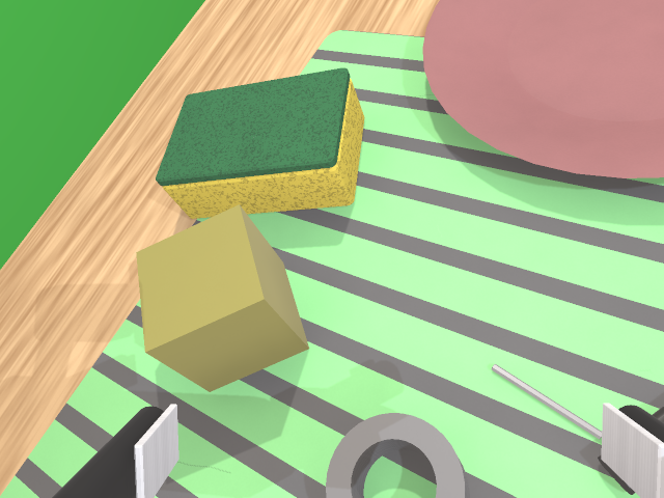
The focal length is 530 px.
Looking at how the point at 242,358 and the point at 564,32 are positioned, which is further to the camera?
the point at 564,32

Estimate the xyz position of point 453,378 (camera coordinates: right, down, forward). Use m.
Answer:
(0.052, 0.055, 0.227)

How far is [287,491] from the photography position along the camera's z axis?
223 mm

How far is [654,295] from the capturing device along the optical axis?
21.9 cm

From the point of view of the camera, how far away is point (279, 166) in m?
0.271

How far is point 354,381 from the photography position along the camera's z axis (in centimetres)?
24.0

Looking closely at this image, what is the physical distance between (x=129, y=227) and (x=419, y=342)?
0.207m

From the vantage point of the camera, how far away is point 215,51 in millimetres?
420

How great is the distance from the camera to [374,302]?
258mm

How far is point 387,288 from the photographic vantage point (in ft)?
0.851

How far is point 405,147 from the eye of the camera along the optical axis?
30.4 cm

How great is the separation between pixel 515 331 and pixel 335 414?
87 mm

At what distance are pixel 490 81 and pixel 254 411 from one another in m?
0.218

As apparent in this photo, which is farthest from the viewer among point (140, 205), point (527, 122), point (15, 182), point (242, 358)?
point (15, 182)

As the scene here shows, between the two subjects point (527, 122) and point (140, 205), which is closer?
point (527, 122)

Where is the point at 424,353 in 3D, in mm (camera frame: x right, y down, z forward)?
(42, 47, 236)
